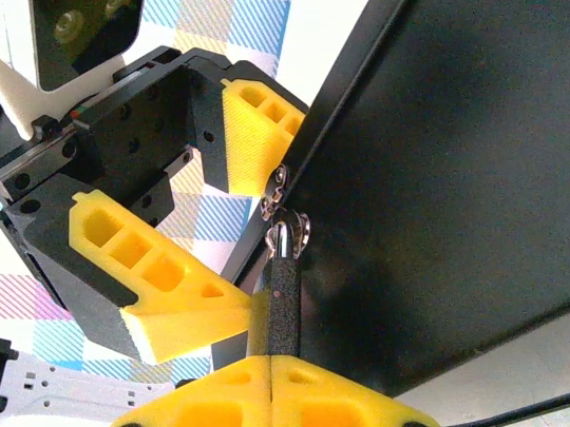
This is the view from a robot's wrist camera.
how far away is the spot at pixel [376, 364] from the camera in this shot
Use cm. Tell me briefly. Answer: Roughly 9.6 centimetres from the viewpoint.
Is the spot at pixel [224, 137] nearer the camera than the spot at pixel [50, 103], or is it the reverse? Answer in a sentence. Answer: It looks like the spot at pixel [50, 103] is nearer.
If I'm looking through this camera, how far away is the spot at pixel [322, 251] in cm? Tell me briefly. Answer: 12.4 centimetres, roughly.
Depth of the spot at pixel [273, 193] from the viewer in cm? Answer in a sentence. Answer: That's 14.9 centimetres.
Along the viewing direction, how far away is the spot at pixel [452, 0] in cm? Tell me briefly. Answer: Looks like 8.4 centimetres.
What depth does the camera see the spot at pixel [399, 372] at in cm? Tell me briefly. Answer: Roughly 8.9 centimetres.
